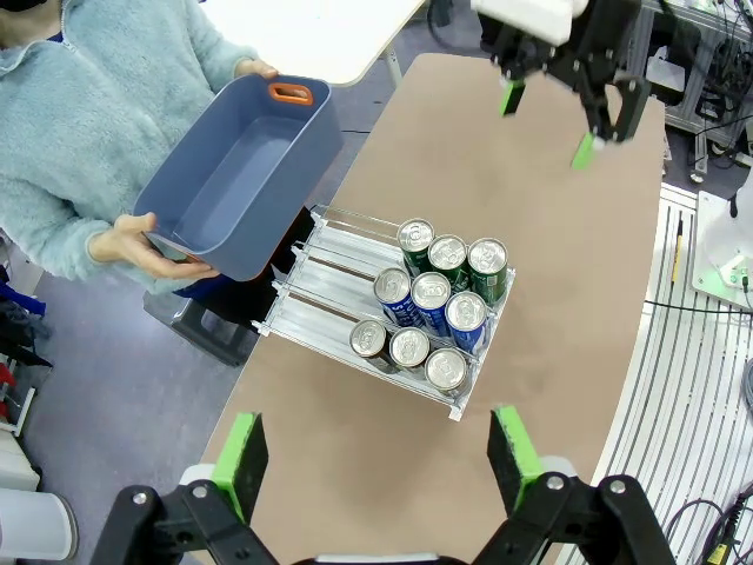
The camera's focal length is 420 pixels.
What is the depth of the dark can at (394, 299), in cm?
55.0
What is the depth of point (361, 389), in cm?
65.2
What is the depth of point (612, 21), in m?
0.231
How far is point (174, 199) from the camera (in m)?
0.570
